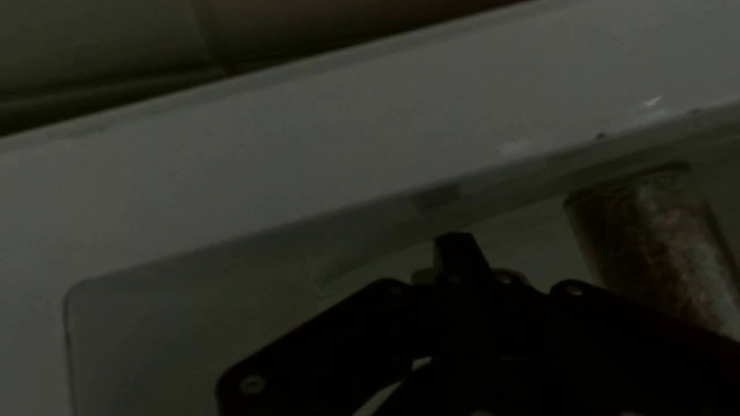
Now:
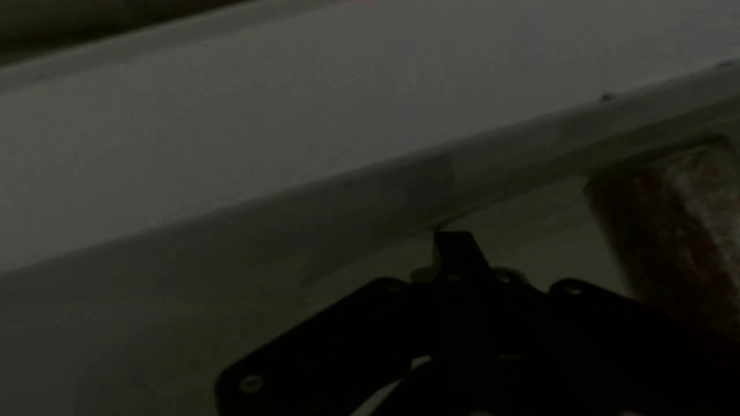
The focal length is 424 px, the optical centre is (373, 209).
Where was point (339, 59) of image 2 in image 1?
[382, 102]
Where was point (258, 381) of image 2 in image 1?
on the gripper
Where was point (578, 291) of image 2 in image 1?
on the gripper
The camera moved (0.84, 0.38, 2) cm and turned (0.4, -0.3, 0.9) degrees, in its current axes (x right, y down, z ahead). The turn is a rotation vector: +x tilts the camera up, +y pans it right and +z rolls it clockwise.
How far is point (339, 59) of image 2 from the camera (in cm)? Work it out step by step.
In image 1: (382, 102)
Lens distortion: small
With the camera's turn undone = (382, 102) rotated by (-0.4, 0.3, -0.9) degrees = (383, 105)
Shift in y = 105 − 59 = 46 px
Pixels from centre = 105 − 209 = -104 px
Depth = (focal length × move down − pixels from centre × move ahead) / shift = (424 × 0.38 − (-104) × 2) / 46 = (161.12 − (-208)) / 46 = 369.12 / 46 = 8.0 cm
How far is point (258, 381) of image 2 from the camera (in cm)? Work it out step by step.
In image 1: it moves with the camera, so can't triangulate
Depth ≈ 8.6 cm
